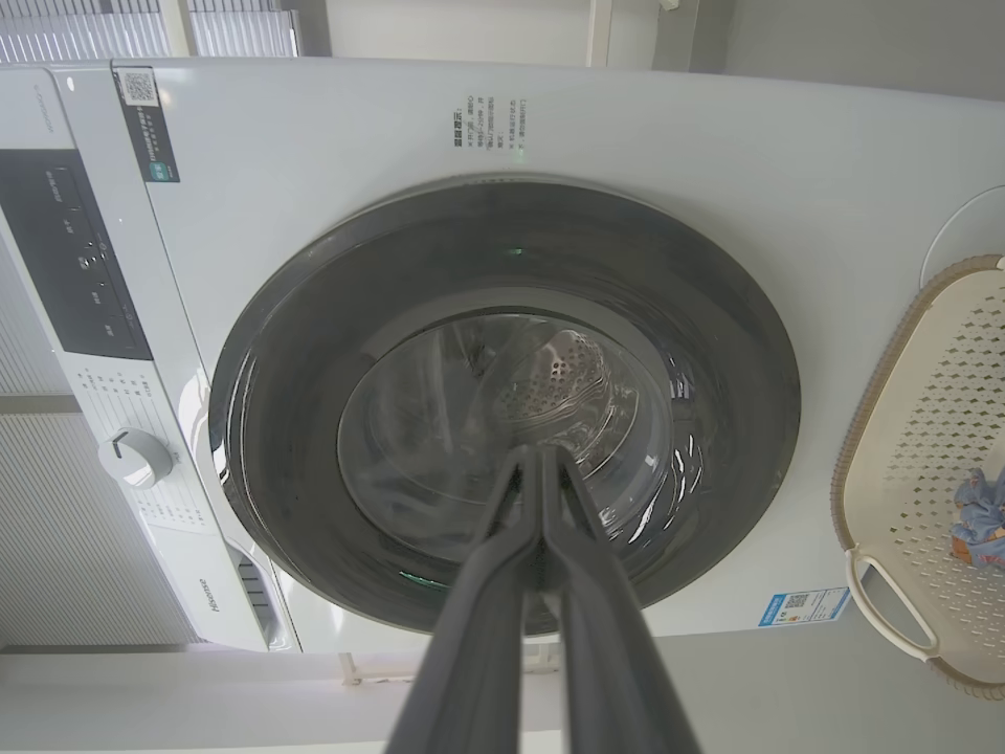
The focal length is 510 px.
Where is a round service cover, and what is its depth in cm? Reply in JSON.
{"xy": [982, 237], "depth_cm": 39.5}
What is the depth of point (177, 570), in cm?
53.8
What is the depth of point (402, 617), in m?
0.541
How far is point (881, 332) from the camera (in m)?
0.434
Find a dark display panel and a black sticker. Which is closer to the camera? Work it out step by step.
Dark display panel: at (62, 251), depth ≈ 35.6 cm
Black sticker: at (146, 122), depth ≈ 31.1 cm
Depths: 31.1 < 35.6
Closer to the camera: black sticker
